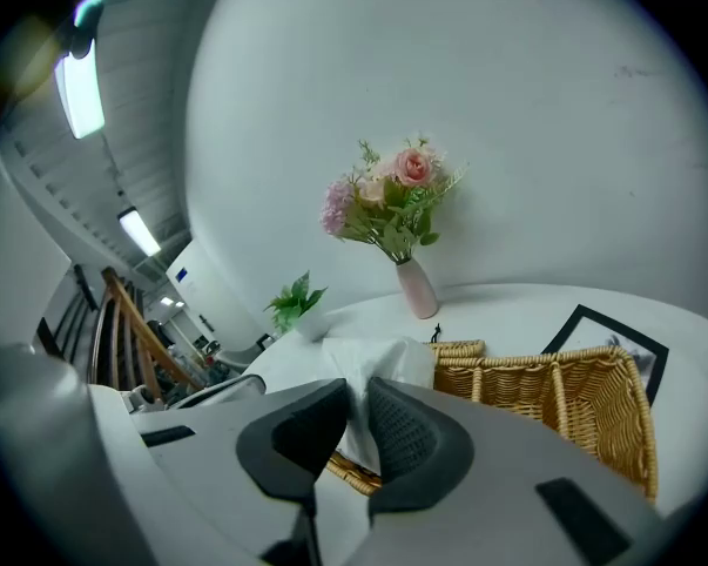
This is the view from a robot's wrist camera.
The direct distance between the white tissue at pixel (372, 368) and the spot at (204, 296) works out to 307.3 centimetres.
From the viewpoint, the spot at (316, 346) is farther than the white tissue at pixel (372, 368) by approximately 39.3 centimetres.
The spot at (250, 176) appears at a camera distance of 57.7 centimetres.
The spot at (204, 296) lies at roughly 220.5 centimetres from the camera.
